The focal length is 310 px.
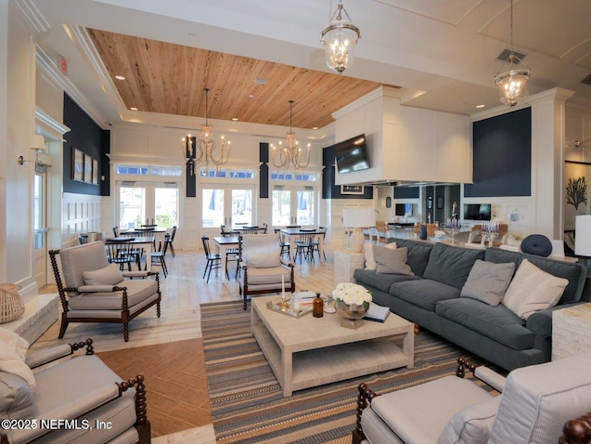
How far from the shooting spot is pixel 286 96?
6.95 metres

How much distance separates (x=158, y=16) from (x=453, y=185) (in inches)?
285

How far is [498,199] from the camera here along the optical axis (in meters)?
6.46

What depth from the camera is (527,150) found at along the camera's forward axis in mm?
5957

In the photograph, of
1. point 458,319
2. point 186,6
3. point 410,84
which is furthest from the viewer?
point 410,84

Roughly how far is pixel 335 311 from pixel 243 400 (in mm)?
1122

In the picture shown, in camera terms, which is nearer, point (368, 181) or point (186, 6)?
point (186, 6)

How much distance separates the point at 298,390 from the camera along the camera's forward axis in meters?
2.40

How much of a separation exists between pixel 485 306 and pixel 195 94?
267 inches

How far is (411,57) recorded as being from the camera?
4.60 metres

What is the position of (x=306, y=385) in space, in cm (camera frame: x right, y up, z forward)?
(9, -125, 236)

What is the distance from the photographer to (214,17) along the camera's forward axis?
3.58m

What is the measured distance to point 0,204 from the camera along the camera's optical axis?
312 centimetres

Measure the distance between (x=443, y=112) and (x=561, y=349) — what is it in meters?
5.78

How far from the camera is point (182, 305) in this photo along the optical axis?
446cm

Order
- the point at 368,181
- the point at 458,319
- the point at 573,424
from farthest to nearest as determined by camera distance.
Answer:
the point at 368,181
the point at 458,319
the point at 573,424

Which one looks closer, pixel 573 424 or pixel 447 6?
pixel 573 424

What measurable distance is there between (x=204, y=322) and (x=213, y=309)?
1.47 feet

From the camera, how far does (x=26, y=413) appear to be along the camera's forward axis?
1.33 meters

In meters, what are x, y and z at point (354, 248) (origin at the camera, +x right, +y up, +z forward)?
(0.93, -0.41, 4.83)

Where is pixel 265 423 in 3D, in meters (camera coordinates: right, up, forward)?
(-0.20, -1.34, 2.06)

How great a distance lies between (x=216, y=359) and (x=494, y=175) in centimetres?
660

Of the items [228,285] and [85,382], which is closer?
[85,382]
